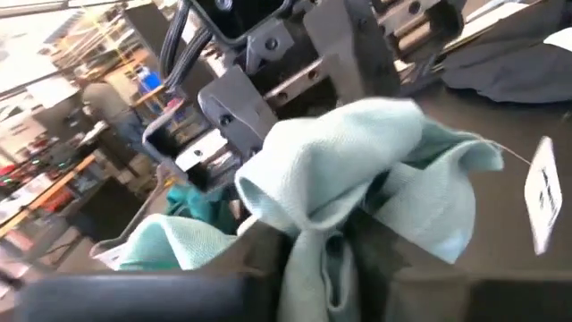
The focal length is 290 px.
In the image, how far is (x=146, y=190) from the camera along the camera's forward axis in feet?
12.655

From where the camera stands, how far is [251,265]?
6.0 cm

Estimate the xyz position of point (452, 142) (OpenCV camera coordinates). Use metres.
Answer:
(0.053, -0.007, 0.093)

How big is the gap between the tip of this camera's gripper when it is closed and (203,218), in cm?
30.4

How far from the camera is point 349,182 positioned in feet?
0.254

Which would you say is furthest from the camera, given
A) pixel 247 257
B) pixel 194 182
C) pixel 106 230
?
pixel 106 230

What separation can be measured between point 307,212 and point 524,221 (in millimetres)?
233

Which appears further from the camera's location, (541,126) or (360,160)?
(541,126)

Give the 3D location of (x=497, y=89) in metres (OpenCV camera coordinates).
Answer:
(0.248, -0.087, 0.340)

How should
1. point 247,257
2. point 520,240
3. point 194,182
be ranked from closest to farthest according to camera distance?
point 247,257 < point 194,182 < point 520,240

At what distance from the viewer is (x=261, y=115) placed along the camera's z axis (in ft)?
0.467

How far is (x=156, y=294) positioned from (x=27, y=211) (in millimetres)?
3735

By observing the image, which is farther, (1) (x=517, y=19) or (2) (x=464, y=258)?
(1) (x=517, y=19)

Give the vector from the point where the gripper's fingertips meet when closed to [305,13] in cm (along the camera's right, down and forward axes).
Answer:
(-0.2, -8.8, 2.3)

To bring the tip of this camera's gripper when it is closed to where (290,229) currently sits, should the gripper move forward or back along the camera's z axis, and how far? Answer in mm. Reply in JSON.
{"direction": "back", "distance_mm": 32}

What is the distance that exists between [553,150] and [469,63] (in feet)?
0.587

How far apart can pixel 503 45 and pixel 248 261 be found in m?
0.446

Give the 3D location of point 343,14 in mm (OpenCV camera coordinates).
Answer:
(25, -66, 127)

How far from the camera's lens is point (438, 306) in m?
0.047

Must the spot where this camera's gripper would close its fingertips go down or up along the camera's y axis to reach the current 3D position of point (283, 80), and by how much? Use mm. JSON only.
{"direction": "up", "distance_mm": 60}

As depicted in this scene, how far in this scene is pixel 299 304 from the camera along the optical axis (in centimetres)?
7.1

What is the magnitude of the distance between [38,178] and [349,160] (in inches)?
156.16

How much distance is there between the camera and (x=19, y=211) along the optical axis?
2.731 m

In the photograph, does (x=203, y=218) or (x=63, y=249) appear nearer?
(x=203, y=218)

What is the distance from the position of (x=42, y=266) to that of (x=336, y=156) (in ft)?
12.729

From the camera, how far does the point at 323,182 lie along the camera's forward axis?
0.247ft

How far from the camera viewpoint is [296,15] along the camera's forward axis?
0.133 m
